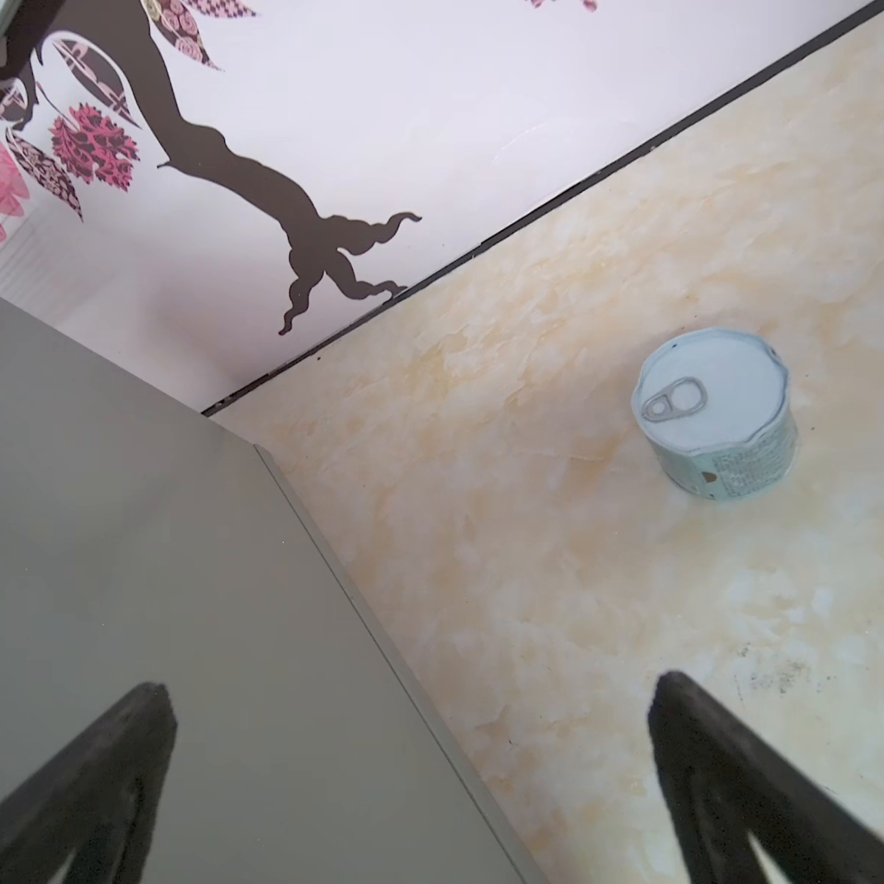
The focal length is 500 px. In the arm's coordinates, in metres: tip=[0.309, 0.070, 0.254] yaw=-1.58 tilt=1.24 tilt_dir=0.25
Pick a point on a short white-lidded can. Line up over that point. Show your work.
Short white-lidded can: at (711, 391)
Spot straight below the gripper: (691, 788)
Gap right in the image: about 0.080 m
Gap up in the image: about 0.157 m
Image right, in the arm's axes = (cos(yaw), sin(yaw)) = (cos(-1.58), sin(-1.58)) = (-0.009, -1.000)
Image up, in the arm's axes = (-sin(yaw), cos(yaw)) = (1.000, -0.009)
Move = gap right * image right + gap up * image up = 0.080 * (-0.009, -1.000) + 0.157 * (1.000, -0.009) = (0.156, -0.081) m
Goal = tip + move = (0.309, 0.070) + (0.156, -0.081) = (0.465, -0.011) m
Length of the move = sqrt(0.156^2 + (-0.081)^2) = 0.176 m
Lined up already (within 0.02 m)? 0.176 >= 0.02, so no
